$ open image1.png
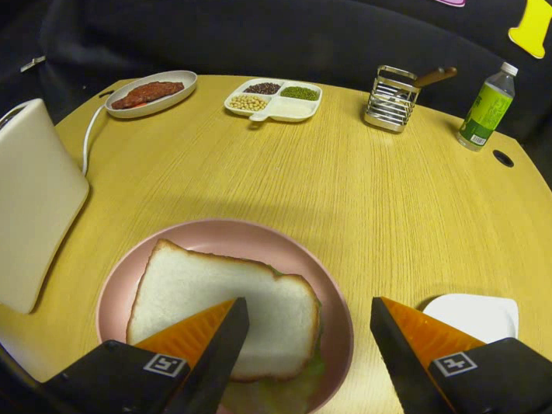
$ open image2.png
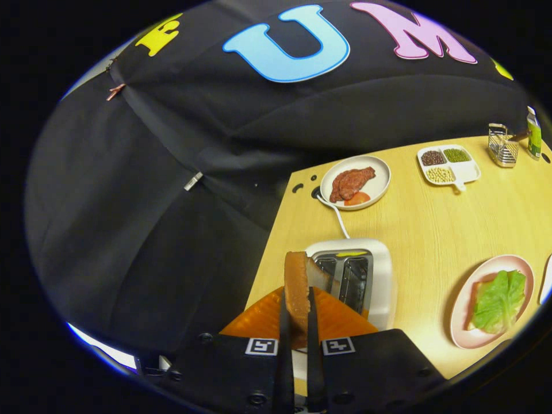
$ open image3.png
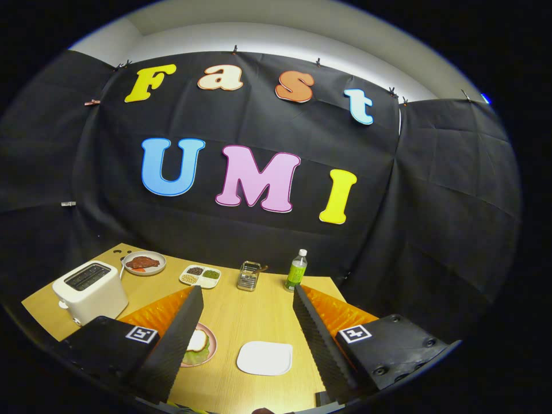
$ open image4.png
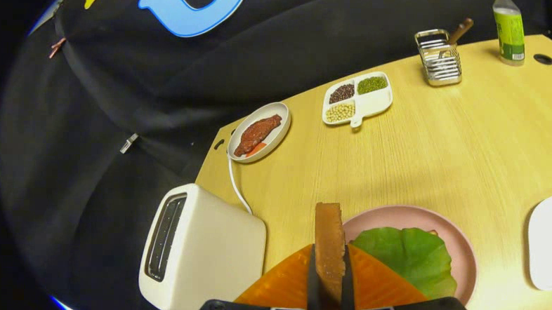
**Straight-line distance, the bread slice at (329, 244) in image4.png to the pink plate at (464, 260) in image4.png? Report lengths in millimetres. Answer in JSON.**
{"estimate_mm": 180}

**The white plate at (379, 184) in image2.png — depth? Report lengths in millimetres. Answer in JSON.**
{"estimate_mm": 433}

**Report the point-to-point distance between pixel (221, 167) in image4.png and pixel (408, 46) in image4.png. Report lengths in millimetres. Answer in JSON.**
{"estimate_mm": 629}

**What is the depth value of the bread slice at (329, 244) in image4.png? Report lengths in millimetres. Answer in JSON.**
{"estimate_mm": 120}

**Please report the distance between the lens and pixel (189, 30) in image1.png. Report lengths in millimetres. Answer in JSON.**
{"estimate_mm": 449}

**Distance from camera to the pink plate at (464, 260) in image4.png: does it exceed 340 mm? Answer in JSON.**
{"estimate": false}

